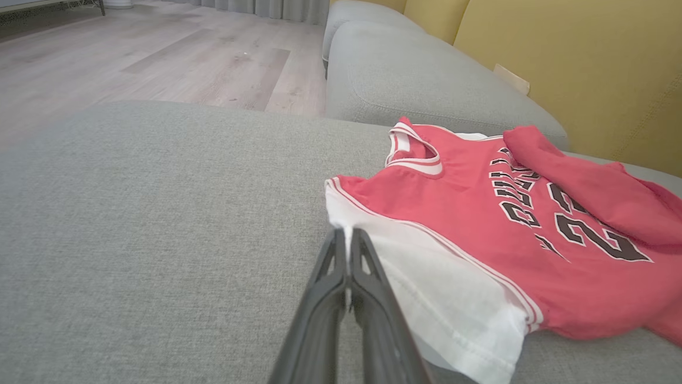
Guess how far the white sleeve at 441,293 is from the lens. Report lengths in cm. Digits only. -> 13.3
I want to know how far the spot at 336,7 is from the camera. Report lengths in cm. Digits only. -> 207.4
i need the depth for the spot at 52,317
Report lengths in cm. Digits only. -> 14.2
